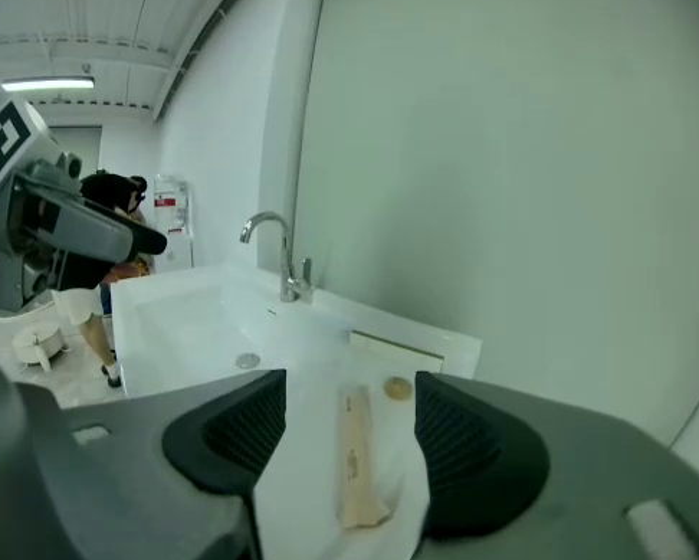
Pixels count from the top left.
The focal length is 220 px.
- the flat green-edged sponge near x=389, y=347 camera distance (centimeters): 43
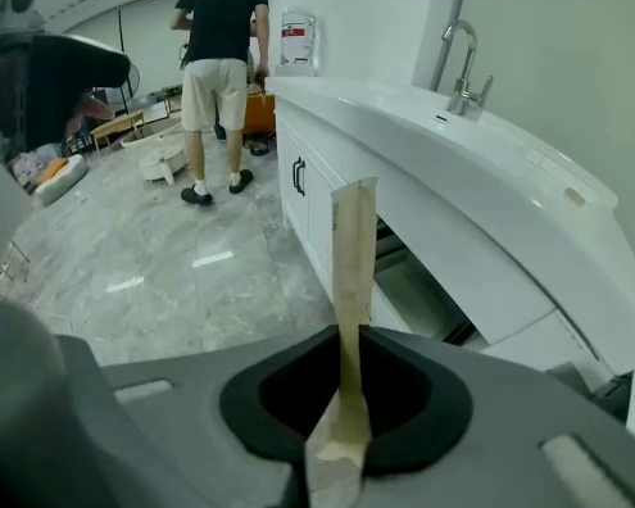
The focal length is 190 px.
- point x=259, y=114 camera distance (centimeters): 162
